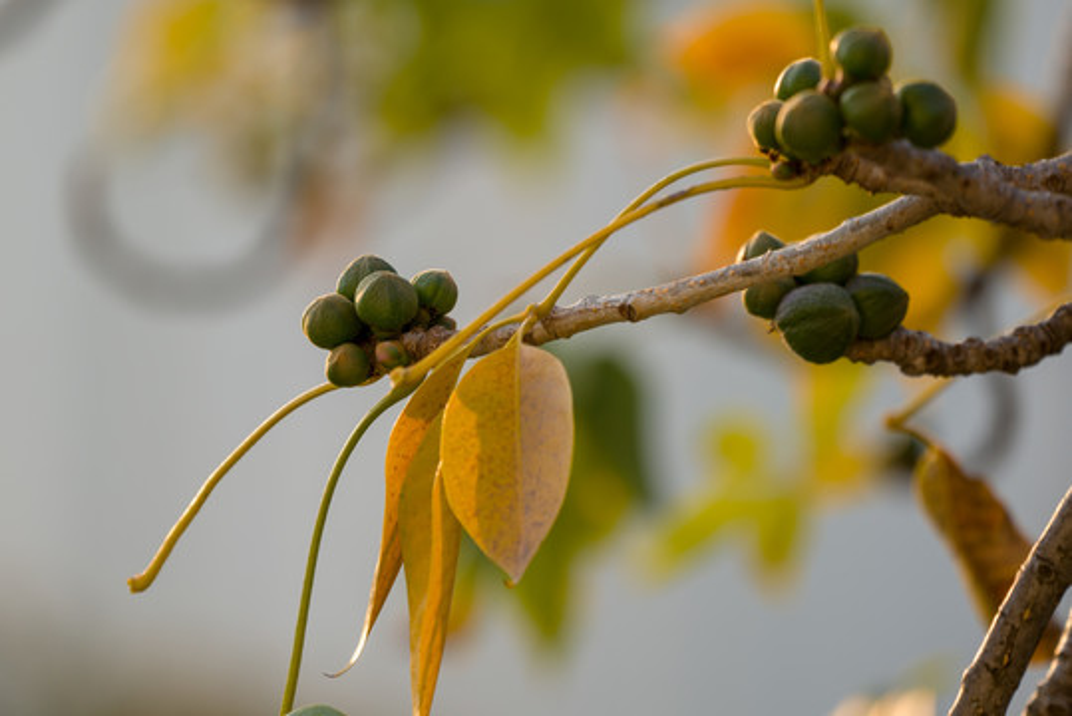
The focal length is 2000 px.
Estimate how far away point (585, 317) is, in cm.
42.4
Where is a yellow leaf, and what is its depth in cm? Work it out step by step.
Pixel: (394, 482)
Endpoints: (347, 669), (458, 355)
Size in the image = √((458 − 347)² + (669 − 355)²) = 333 px
Actual size ≈ 7.1 cm
Distance from the camera = focal length × actual size ÷ size in the image = 2000 × 7.1 ÷ 333 = 42.6 cm
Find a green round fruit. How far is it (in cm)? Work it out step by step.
Pixel: (818, 321)
Endpoints: (776, 313), (856, 331)
Size in the image = √((856 − 776)² + (331 − 313)²) = 82 px
Actual size ≈ 1.8 cm
Distance from the camera = focal length × actual size ÷ size in the image = 2000 × 1.8 ÷ 82 = 43.9 cm
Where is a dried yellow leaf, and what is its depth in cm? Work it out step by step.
Pixel: (510, 452)
Endpoints: (506, 573), (516, 341)
Size in the image = √((516 − 506)² + (573 − 341)²) = 232 px
Actual size ≈ 4.7 cm
Distance from the camera = focal length × actual size ÷ size in the image = 2000 × 4.7 ÷ 232 = 40.5 cm
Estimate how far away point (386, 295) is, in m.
0.432
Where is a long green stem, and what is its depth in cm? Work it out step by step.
Pixel: (571, 253)
Endpoints: (392, 372), (806, 181)
Size in the image = √((806 − 392)² + (372 − 181)²) = 456 px
Actual size ≈ 9.4 cm
Distance from the camera = focal length × actual size ÷ size in the image = 2000 × 9.4 ÷ 456 = 41.2 cm
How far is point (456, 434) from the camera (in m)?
0.402
